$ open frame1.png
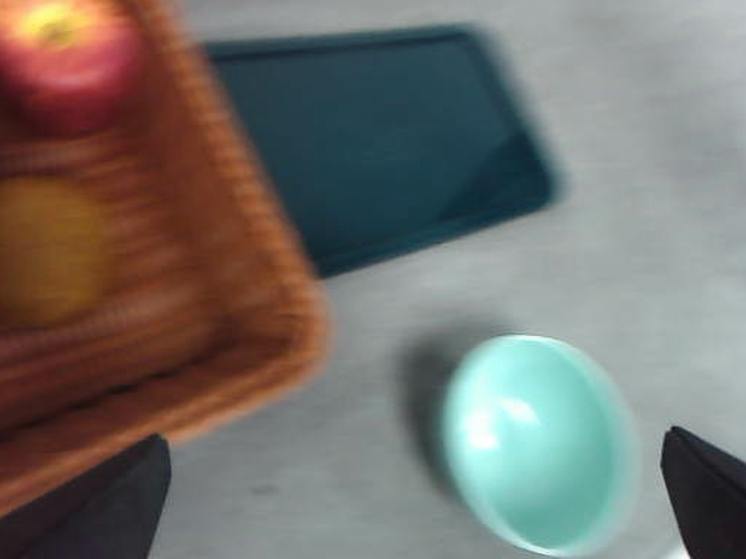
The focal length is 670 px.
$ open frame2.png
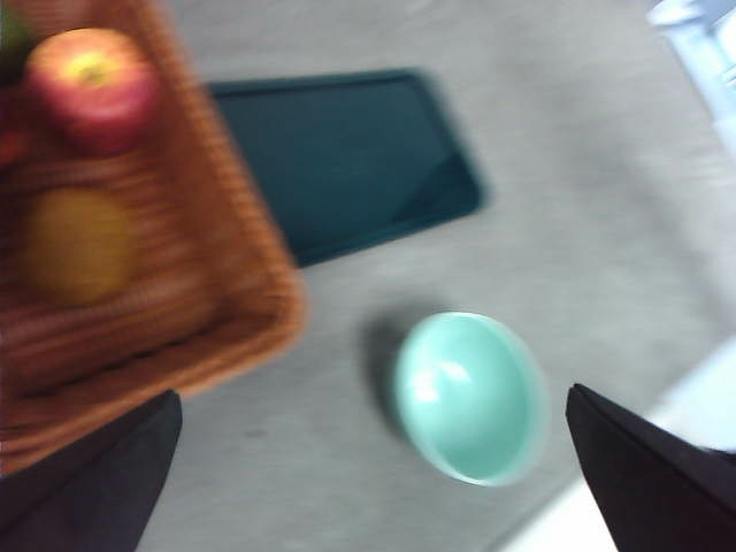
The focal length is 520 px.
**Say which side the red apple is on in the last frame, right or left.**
Left

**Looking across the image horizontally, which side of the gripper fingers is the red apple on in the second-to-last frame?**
Left

